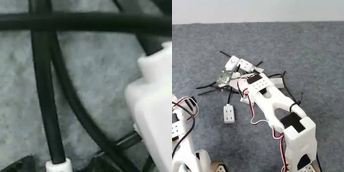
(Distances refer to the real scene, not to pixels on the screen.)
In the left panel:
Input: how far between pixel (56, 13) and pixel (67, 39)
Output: 20 mm
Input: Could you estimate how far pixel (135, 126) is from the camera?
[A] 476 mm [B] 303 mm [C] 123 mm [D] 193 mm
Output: [C]
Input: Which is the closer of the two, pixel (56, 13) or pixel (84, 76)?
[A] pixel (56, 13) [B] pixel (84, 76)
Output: [A]
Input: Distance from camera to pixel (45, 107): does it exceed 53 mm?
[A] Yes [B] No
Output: [A]
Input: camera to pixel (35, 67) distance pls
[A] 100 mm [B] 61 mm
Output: [A]
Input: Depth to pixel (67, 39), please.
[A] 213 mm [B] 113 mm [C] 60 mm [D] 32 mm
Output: [B]
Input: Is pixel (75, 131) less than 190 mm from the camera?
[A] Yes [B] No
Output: [A]
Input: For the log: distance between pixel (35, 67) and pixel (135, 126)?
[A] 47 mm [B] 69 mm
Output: [A]
